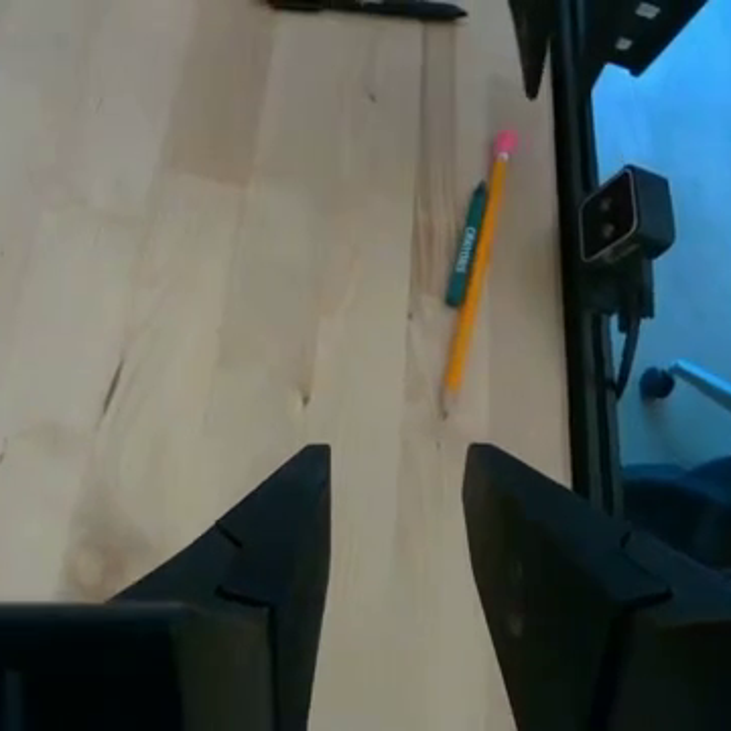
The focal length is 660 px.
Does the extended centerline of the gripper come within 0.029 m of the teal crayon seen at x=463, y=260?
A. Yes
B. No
B
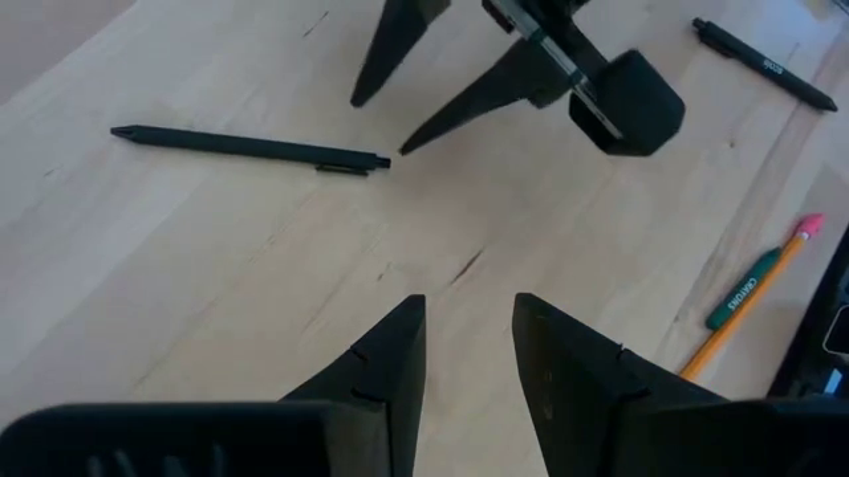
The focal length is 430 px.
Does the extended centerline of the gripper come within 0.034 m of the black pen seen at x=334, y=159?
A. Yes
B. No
B
